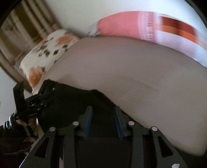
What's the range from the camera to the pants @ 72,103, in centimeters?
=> 22.6
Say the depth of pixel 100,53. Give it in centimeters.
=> 33.6
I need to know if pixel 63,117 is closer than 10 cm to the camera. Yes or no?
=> No
